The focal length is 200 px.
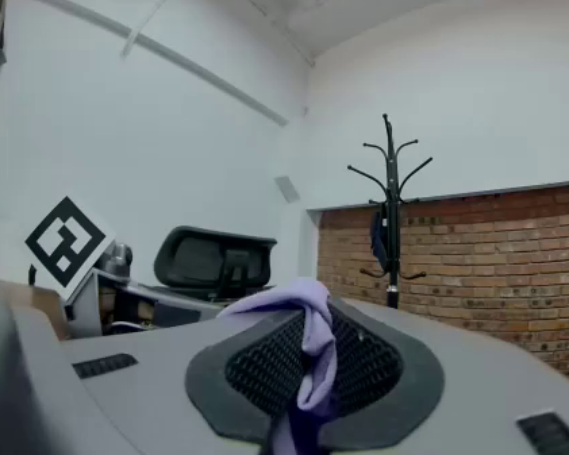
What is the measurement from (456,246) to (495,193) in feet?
1.20

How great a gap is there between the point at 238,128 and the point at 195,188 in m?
0.52

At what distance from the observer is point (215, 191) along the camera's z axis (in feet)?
4.03

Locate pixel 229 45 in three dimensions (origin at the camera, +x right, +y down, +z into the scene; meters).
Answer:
(-0.456, -1.283, 1.130)

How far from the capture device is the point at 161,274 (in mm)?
480

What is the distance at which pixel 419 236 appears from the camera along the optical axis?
103.7 centimetres

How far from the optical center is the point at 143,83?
0.88 meters

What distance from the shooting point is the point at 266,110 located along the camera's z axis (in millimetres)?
1412

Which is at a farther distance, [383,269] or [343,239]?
[343,239]

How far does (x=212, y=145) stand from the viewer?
1.20m

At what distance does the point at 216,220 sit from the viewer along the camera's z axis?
1.24 m

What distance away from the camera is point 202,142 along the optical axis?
1150 millimetres

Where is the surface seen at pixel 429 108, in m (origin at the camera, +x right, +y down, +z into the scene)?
(0.850, -0.700, 0.895)

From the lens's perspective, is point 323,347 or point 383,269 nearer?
point 323,347

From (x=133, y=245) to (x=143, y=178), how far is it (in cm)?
33.4

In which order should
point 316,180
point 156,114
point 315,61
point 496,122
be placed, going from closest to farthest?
point 496,122
point 156,114
point 316,180
point 315,61

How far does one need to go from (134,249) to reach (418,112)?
5.756ft

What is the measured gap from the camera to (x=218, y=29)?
1.06 metres

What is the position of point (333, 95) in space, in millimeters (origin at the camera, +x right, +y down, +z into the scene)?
(391, -1132, 1484)

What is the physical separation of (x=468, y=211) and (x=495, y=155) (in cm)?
33.3

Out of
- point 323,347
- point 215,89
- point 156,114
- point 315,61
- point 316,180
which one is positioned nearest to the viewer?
point 323,347

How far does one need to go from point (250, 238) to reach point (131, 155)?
2.905ft
